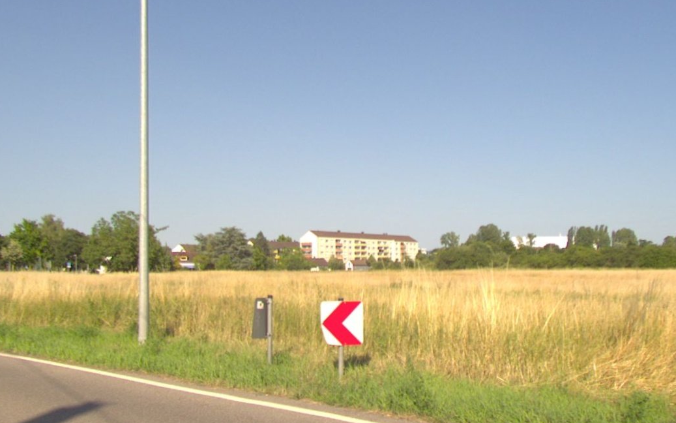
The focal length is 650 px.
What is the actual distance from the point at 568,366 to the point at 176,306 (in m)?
7.80

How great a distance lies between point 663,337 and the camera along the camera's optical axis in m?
7.17

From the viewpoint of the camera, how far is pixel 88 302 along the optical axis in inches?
525

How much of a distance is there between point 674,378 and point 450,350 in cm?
251

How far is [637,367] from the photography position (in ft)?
22.8

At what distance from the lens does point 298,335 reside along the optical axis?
9.57 meters

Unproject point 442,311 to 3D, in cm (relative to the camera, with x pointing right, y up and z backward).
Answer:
(141, -131, -862)

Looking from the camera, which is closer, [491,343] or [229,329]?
[491,343]

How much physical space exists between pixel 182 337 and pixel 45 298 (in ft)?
22.7

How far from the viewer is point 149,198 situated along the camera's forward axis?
10.5 meters

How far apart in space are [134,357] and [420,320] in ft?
13.0

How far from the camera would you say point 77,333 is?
460 inches

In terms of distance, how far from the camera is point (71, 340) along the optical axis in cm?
1117

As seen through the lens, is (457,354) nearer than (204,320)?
Yes

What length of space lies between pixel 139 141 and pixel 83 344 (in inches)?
131

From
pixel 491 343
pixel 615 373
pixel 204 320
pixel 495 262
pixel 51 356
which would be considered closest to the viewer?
pixel 615 373

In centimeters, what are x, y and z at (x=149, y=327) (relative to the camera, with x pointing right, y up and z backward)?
(-287, -173, -983)

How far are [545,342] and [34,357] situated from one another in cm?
752

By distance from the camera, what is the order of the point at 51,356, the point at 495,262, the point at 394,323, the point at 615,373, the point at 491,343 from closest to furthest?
1. the point at 615,373
2. the point at 491,343
3. the point at 495,262
4. the point at 394,323
5. the point at 51,356

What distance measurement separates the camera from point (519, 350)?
7.34 m

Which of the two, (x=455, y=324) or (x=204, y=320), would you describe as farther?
(x=204, y=320)

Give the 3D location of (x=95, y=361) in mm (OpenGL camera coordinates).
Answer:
(-3442, -2079, -9103)

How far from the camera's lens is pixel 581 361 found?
7025 millimetres
